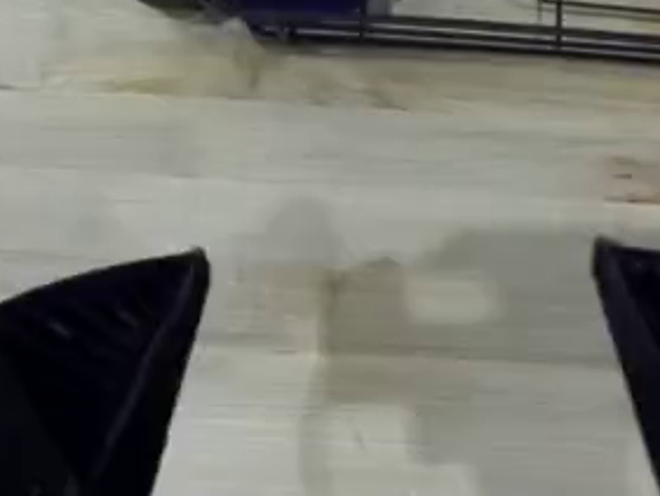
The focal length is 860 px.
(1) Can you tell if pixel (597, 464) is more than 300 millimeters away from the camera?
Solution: Yes
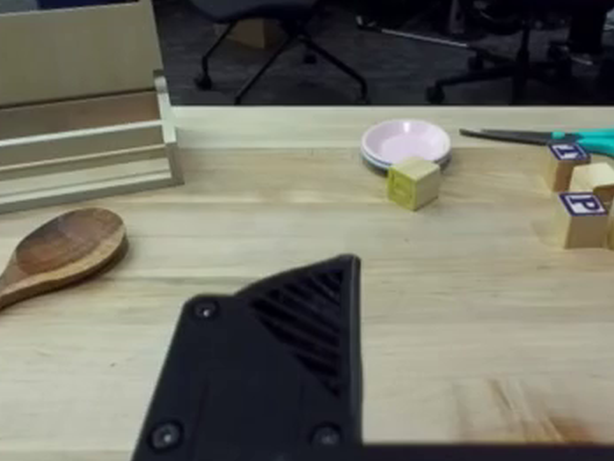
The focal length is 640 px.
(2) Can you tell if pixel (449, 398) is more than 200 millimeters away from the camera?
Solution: Yes
